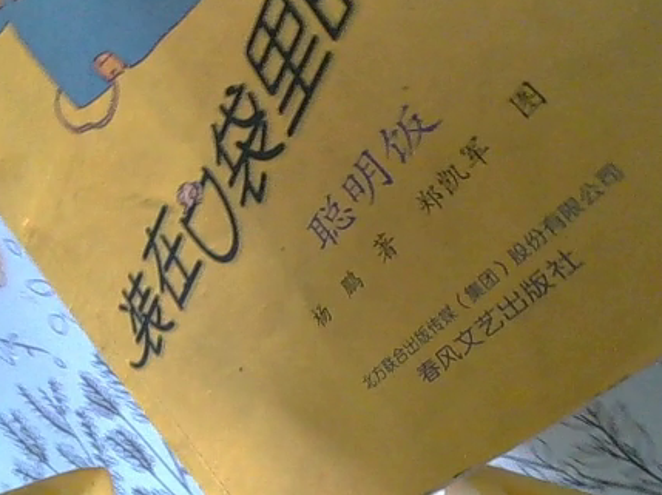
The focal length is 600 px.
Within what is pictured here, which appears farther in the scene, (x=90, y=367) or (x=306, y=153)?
(x=90, y=367)

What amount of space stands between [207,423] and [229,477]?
0.012 m

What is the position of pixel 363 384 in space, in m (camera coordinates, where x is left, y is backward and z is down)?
(-0.005, -0.098, 0.022)

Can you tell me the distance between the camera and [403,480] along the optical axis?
0.099 metres

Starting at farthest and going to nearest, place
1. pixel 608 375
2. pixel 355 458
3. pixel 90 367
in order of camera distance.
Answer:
pixel 90 367 → pixel 355 458 → pixel 608 375

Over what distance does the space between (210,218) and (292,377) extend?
1.24 inches

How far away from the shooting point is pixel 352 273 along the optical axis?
0.312 ft

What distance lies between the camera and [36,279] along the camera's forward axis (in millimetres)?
159

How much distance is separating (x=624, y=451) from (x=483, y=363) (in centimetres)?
3.0

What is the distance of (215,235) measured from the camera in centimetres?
10.6

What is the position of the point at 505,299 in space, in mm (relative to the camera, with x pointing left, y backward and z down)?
(-24, -85, 7)

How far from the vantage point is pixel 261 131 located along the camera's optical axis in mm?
98

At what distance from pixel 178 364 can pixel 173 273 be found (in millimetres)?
19

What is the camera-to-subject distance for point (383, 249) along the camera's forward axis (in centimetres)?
9.2

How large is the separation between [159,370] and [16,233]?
0.162 ft

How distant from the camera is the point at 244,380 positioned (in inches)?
4.33

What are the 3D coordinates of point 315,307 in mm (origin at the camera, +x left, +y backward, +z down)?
(3, -99, 10)

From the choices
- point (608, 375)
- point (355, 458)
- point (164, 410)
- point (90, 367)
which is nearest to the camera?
point (608, 375)

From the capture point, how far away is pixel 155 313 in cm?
11.7

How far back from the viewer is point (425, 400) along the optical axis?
0.094 meters

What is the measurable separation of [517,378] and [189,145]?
65 millimetres

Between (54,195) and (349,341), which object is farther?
(54,195)

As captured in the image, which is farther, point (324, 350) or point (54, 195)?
point (54, 195)
